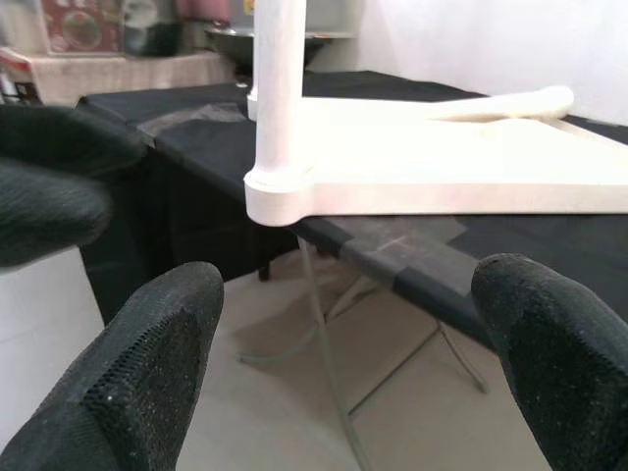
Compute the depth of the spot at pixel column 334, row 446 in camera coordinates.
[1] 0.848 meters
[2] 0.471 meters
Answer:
[1] 0.848 meters
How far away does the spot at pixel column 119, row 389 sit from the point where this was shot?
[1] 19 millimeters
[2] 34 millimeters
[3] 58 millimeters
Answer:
[3] 58 millimeters
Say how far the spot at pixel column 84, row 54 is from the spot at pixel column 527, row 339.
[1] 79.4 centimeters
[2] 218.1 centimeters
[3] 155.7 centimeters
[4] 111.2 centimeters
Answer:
[4] 111.2 centimeters
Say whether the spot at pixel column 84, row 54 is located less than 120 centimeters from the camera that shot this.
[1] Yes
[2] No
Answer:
[1] Yes
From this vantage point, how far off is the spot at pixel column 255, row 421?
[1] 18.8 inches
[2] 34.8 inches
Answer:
[2] 34.8 inches
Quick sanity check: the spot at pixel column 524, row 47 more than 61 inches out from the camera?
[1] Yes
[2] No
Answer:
[2] No
